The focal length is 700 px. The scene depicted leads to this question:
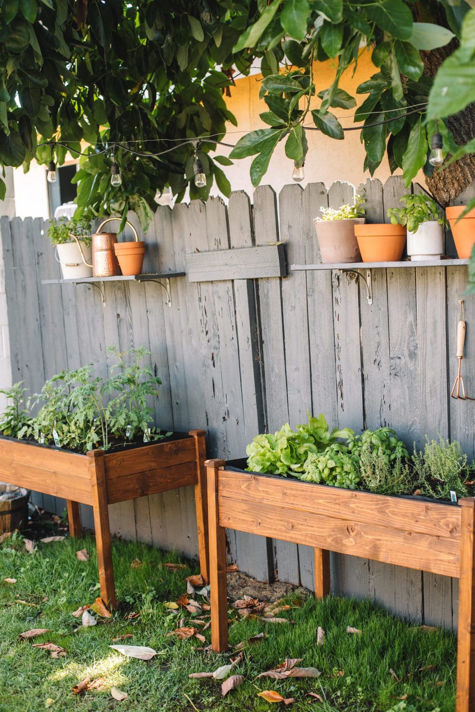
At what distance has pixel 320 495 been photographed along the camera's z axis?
9.02 feet

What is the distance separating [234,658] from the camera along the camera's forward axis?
3033 millimetres

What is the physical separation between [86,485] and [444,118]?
242 centimetres

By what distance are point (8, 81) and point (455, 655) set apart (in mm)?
3135

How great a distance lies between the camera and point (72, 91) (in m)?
3.66

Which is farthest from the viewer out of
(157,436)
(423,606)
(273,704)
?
(157,436)

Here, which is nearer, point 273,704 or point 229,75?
point 273,704

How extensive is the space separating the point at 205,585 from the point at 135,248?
1.93 meters

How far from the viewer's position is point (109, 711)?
109 inches

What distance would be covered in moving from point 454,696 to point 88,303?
3.17 m

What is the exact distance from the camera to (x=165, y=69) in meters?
4.06

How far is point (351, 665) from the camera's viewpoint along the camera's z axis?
113 inches

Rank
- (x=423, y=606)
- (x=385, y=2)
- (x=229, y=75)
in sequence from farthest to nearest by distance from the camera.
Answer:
(x=229, y=75) > (x=423, y=606) > (x=385, y=2)

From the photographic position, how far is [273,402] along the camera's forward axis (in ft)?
12.2

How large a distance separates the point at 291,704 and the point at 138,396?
5.84ft

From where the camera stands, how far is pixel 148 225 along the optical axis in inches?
160

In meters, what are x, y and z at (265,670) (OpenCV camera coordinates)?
(0.12, 1.32, 2.94)

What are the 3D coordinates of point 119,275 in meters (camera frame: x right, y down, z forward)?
(-0.70, -0.48, 4.18)

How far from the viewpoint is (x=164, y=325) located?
4180mm

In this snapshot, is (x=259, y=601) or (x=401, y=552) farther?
(x=259, y=601)

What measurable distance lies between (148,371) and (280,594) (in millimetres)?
1398

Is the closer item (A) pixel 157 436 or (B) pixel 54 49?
(B) pixel 54 49

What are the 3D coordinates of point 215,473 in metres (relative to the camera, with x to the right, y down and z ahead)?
(-0.10, 0.52, 3.09)
